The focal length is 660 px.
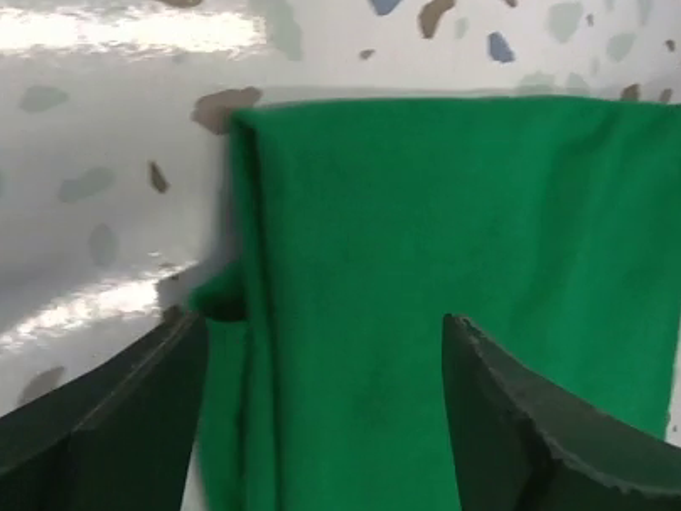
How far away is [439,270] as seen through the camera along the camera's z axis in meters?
0.223

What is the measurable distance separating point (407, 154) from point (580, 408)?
128mm

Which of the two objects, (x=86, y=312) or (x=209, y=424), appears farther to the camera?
(x=209, y=424)

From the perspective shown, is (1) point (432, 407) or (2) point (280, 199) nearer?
(2) point (280, 199)

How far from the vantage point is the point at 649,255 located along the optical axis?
0.991 ft

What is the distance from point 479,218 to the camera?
0.228m

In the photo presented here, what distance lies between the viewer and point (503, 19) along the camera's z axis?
0.233m

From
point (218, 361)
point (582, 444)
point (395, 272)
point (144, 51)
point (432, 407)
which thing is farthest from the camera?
point (432, 407)

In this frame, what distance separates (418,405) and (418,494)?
0.036 metres

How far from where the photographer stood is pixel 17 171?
0.511 ft

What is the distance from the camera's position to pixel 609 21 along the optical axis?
0.885 feet

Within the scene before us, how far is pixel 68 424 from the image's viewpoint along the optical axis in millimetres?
85

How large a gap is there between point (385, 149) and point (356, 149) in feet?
0.036

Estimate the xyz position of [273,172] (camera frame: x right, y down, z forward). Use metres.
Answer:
(-0.018, -0.023, 0.178)

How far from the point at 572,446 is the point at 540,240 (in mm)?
185

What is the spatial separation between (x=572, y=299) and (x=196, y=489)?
0.166 m

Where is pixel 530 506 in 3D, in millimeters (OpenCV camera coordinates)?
(22, 29, 76)

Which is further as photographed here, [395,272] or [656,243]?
[656,243]

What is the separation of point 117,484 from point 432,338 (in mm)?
150

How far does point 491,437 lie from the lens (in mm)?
96

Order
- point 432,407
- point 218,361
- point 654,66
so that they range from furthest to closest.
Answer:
1. point 654,66
2. point 432,407
3. point 218,361

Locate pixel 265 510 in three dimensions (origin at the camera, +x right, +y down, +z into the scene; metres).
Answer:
(-0.023, 0.077, 0.206)

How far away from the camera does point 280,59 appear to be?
18.7 centimetres
